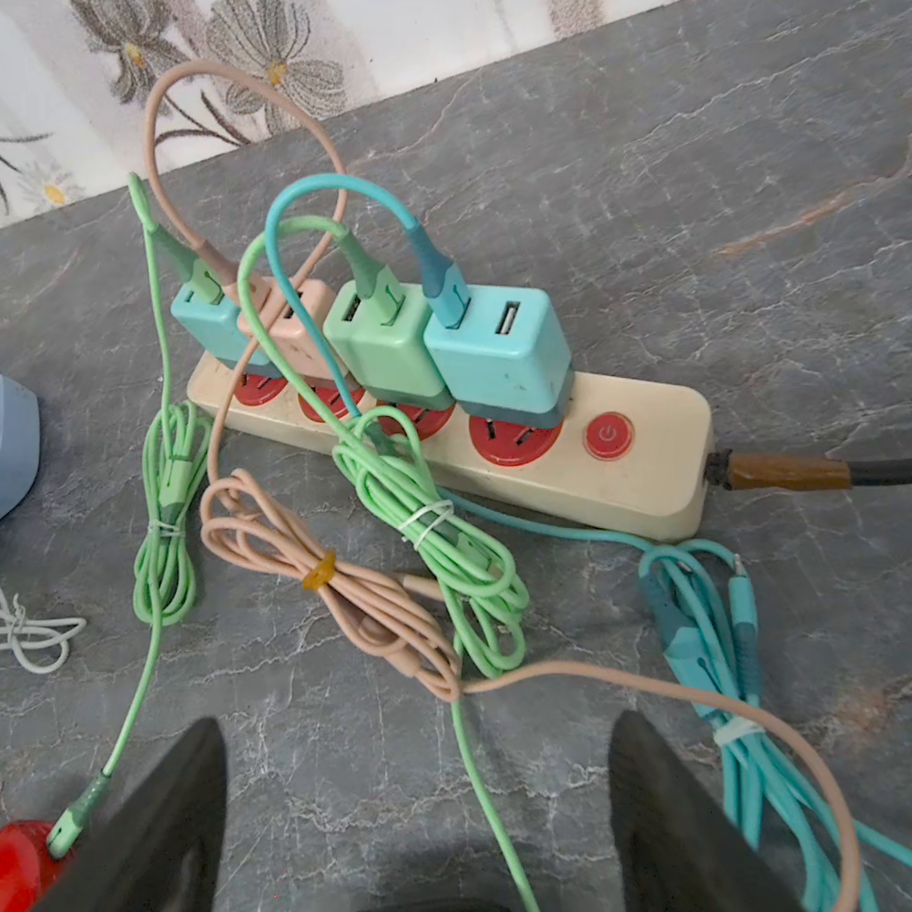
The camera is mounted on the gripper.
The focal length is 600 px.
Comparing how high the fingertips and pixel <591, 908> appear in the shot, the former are higher.
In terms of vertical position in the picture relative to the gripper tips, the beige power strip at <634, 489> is further up.
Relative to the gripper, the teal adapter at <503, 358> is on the right.
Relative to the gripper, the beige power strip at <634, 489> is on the right.
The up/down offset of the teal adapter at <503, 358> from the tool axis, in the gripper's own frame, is 1.8 cm up.
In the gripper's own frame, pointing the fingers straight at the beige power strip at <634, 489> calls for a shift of 7.4 cm right and 2.3 cm down.
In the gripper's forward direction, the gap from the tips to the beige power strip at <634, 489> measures 10.7 cm.
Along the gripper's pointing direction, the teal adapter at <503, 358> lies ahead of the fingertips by 11.2 cm.
